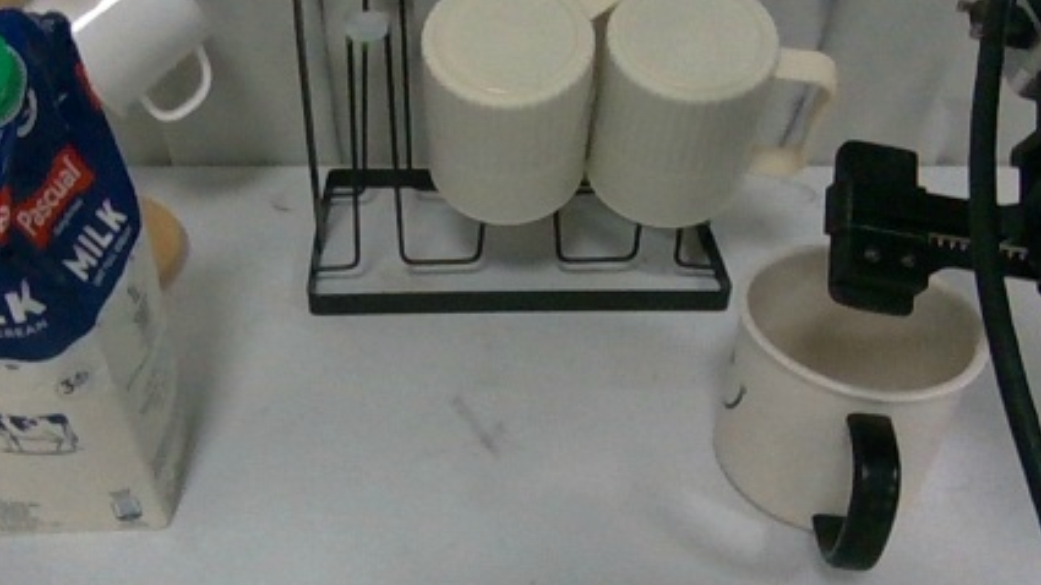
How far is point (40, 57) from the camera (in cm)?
31.6
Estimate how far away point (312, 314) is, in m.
0.516
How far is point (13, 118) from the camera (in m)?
0.295
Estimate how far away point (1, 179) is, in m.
0.295
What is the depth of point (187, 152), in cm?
61.7
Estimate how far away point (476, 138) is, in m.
0.427
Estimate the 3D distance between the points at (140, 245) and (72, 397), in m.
0.072
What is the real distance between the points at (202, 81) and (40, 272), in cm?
21.8
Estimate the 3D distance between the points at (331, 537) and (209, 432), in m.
0.074
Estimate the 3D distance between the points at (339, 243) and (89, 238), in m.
0.208
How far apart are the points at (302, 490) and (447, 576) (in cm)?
8.5
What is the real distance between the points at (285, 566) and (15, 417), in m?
0.122
